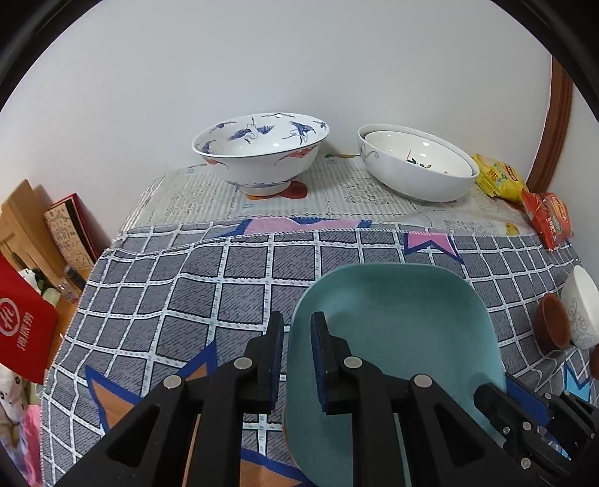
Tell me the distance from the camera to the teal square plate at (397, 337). 13.9 centimeters, roughly.
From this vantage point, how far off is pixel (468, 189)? 24.0 centimeters from the camera.
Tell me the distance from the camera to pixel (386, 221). It's 24.0 centimeters away.
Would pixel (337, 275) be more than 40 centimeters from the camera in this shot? no
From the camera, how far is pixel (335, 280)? 14.5 centimeters or so.
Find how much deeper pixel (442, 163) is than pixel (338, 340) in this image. That's about 22.2 centimeters.
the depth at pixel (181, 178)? That's 34.8 centimeters.
